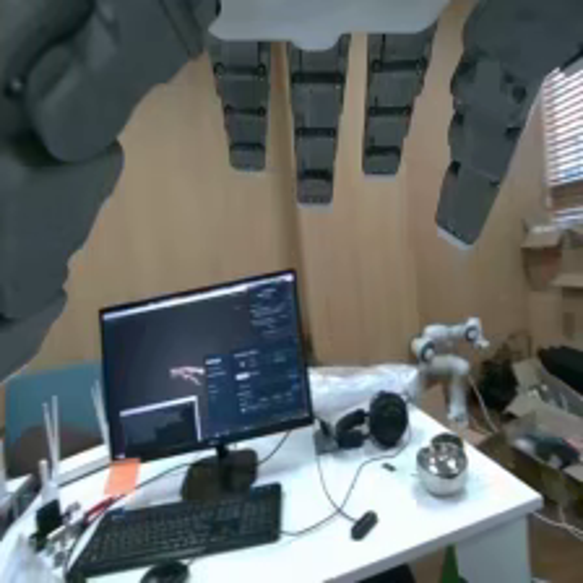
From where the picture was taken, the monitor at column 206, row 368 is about 96.6 cm away.
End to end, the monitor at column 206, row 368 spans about 53.2 cm.
